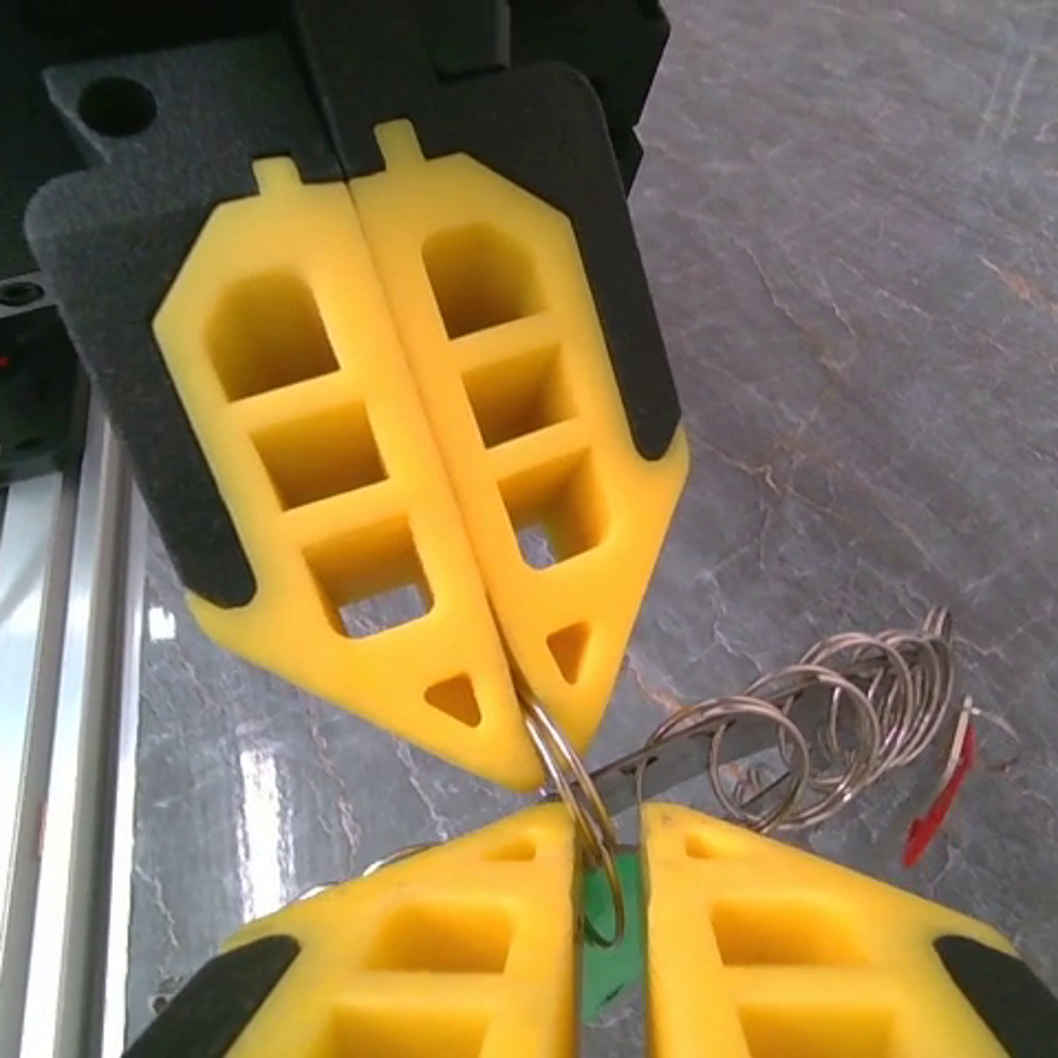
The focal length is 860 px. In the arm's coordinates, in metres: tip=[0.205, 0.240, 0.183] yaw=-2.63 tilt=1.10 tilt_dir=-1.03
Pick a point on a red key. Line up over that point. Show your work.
Red key: pixel (940, 810)
Where the gripper would land: (653, 1036)
Error right in the picture: about 0.086 m
Error up in the picture: about 0.056 m
Picture right, in the arm's axes = (cos(yaw), sin(yaw)) = (cos(-2.63), sin(-2.63)) = (-0.872, -0.490)
Picture up, in the arm's axes = (-sin(yaw), cos(yaw)) = (0.490, -0.872)
Move = error right * picture right + error up * picture up = 0.086 * (-0.872, -0.490) + 0.056 * (0.490, -0.872) = (-0.048, -0.091) m
Target = tip + move = (0.205, 0.240) + (-0.048, -0.091) = (0.157, 0.149) m
Length of the move = sqrt((-0.048)^2 + (-0.091)^2) = 0.103 m
Lined up to begin with (within 0.02 m)? 0.103 >= 0.02, so no
